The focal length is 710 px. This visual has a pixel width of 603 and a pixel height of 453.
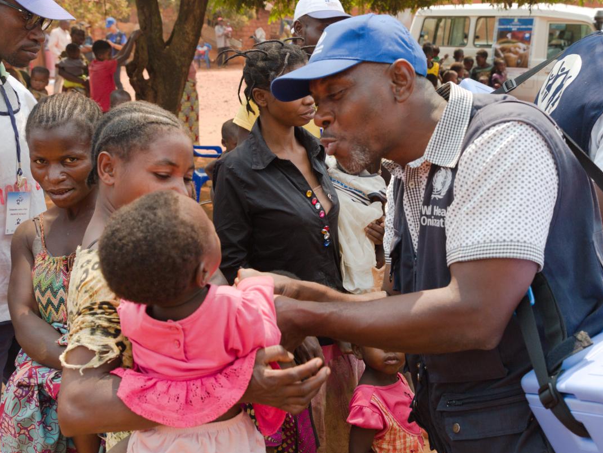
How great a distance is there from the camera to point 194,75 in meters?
11.2

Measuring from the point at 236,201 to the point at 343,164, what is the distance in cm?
90

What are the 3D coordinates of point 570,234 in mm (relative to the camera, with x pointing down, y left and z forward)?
(19, -635, 1646)

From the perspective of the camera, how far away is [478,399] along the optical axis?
1744 millimetres

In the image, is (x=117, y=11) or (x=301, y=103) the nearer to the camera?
(x=301, y=103)

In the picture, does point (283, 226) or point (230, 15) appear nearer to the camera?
point (283, 226)

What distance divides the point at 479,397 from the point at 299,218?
1.15 meters

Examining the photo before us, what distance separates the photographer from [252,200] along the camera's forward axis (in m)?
2.67

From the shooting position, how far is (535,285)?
1.61 meters

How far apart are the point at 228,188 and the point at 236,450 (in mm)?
1143

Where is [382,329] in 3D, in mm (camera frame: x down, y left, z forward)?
(238, -188, 1638)

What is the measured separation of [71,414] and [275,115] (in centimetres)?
153

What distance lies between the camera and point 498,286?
4.98ft

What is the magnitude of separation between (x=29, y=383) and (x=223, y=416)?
0.72 metres

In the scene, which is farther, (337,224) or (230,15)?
(230,15)

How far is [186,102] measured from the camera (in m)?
10.1

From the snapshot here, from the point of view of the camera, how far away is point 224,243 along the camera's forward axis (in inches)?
105

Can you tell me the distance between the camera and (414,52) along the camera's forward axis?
5.95 feet

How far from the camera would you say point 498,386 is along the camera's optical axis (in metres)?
1.72

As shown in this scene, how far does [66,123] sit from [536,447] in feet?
5.77

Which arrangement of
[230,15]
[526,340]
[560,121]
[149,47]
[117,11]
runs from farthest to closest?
[117,11]
[230,15]
[149,47]
[560,121]
[526,340]

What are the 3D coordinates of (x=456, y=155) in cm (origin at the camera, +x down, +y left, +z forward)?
(-17, -37, 165)

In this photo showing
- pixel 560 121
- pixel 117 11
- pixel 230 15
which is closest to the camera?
pixel 560 121
